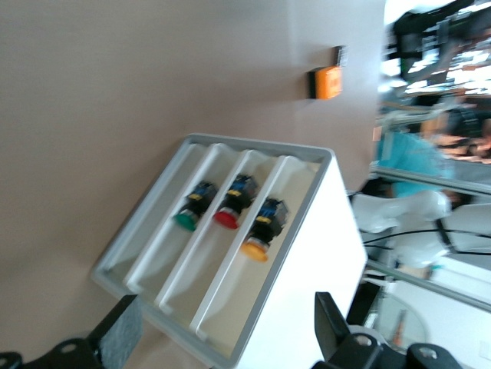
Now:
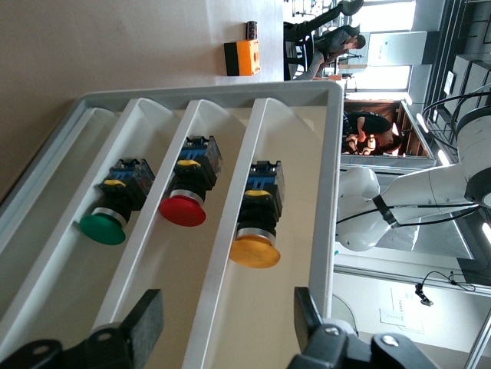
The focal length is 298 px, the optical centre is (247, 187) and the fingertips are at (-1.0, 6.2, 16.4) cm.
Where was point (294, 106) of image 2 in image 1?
[306, 161]
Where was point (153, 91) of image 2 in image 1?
[226, 138]
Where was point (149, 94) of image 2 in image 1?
[223, 140]
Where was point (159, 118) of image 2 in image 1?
[228, 155]
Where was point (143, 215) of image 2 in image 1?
[203, 220]
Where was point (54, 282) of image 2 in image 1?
[159, 247]
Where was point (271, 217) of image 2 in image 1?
[270, 233]
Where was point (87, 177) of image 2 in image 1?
[181, 190]
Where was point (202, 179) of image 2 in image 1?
[240, 203]
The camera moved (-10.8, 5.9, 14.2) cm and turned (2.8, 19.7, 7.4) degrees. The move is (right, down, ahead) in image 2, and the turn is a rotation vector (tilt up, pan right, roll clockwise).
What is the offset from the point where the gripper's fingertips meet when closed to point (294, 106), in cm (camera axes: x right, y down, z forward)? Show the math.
Match in image 1: (306, 161)
Lens distortion: small
Corrected for the turn = (306, 161) rotated by (-2.8, -19.7, -7.4) degrees = (200, 175)
Shift in x = 200 - 294 = -94 px
Pixels from centre = 200 - 247 = -47 px
Depth = (focal length * move right - pixels from centre * move ahead) / shift = (298 * (-10.8) - (-47) * 14.2) / (-94) = (-3218.4 - (-667.4)) / (-94) = -2551 / (-94) = 27.1 cm
Right of the camera = (x - centre x) * depth / focal length = (294 - 247) * 27.1 / 298 = 4.3 cm
Down from the camera = (y - centre y) * depth / focal length = (106 - 187) * 27.1 / 298 = -7.4 cm
From the fingertips = (right, down, depth) - fingertips = (4.3, -7.4, 27.1) - (-1.0, 6.2, 16.4) = (5.3, -13.6, 10.7) cm
Between the fingers? no
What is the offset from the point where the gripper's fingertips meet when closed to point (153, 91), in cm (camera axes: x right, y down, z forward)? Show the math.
Match in image 1: (226, 138)
Lens distortion: small
Corrected for the turn = (226, 138) rotated by (-2.8, -19.7, -7.4) degrees = (111, 160)
Shift in y = 160 - 91 = 69 px
Pixels from centre = 160 - 187 = -27 px
Depth = (focal length * move down - pixels from centre * move ahead) / shift = (298 * 5.9 - (-27) * 14.2) / 69 = (1758.2 - (-383.4)) / 69 = 2141.6 / 69 = 31.0 cm
Right of the camera = (x - centre x) * depth / focal length = (153 - 247) * 31.0 / 298 = -9.8 cm
Down from the camera = (y - centre y) * depth / focal length = (91 - 187) * 31.0 / 298 = -10.0 cm
From the fingertips = (right, down, depth) - fingertips = (-9.8, -10.0, 31.0) - (-1.0, 6.2, 16.4) = (-8.8, -16.2, 14.6) cm
Between the fingers? no
